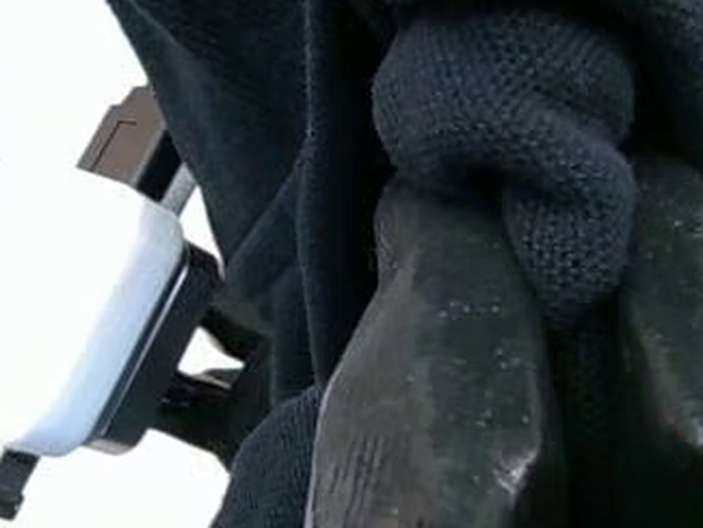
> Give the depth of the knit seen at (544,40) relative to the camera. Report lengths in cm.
6.5 centimeters
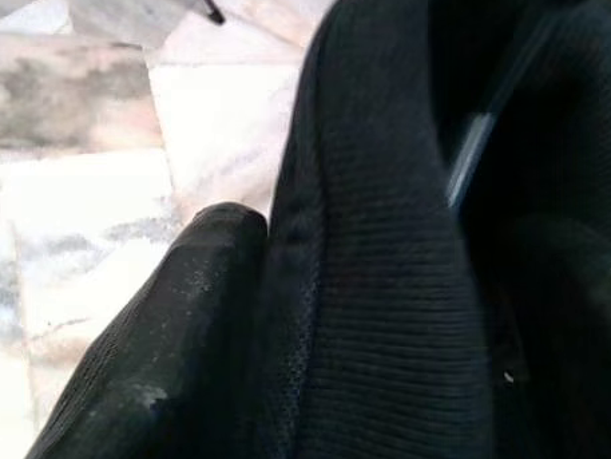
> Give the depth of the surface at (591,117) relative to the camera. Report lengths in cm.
8.9 centimeters
